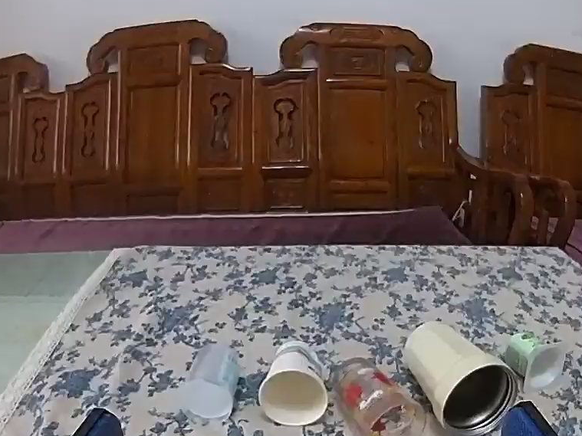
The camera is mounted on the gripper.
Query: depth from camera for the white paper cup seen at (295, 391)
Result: That's 47.6cm.
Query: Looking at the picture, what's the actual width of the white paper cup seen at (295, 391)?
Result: 7.0cm or so.
